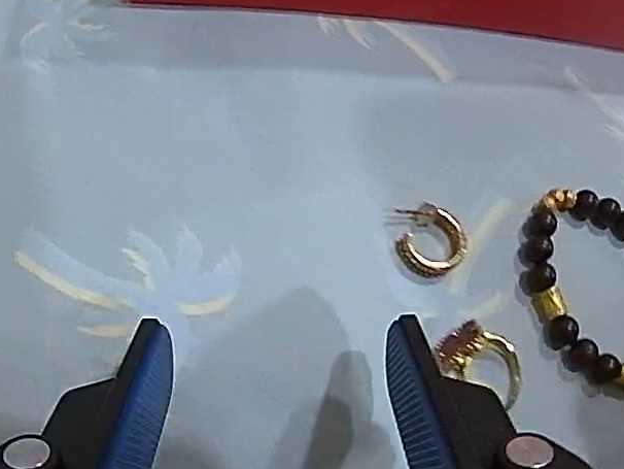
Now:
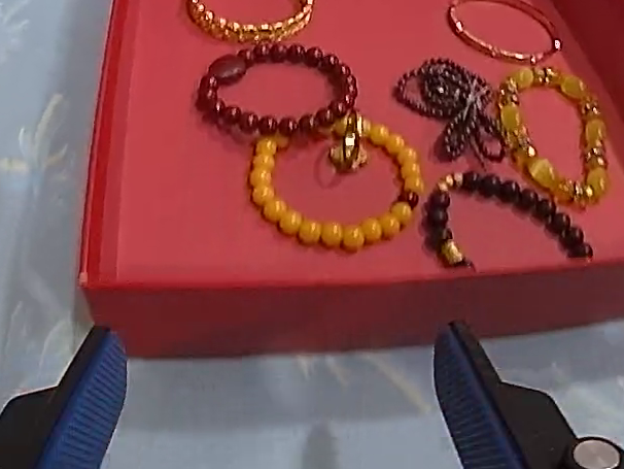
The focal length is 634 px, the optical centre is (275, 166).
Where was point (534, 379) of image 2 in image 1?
[549, 76]
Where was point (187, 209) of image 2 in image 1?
out of view
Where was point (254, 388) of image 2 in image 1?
[274, 37]
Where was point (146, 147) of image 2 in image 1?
out of view
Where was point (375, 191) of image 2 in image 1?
out of view
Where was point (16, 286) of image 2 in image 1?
out of view
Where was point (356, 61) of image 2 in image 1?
out of view
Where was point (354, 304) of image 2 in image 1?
out of view
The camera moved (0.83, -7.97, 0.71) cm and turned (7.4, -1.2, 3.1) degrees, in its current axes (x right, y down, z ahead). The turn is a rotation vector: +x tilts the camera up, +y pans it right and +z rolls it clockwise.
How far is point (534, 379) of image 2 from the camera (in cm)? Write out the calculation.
Match in image 1: (549, 76)
Lens distortion: too large to triangulate
Estimated depth ≈ 18.8 cm
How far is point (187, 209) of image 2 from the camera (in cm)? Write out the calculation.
Match in image 1: out of view, so can't triangulate
Estimated depth ≈ 21.7 cm
